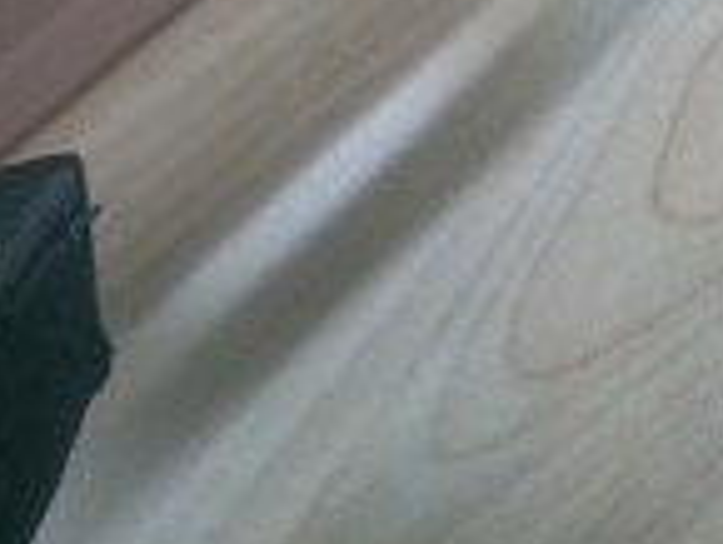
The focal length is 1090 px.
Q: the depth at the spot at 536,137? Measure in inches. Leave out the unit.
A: 6
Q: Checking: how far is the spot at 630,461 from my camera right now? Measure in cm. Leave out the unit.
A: 14
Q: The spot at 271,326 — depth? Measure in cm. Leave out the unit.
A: 15
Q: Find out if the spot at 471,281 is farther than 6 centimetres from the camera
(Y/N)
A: Y.
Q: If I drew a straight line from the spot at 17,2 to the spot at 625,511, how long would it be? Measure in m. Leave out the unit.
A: 0.10
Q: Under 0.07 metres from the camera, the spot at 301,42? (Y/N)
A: N.
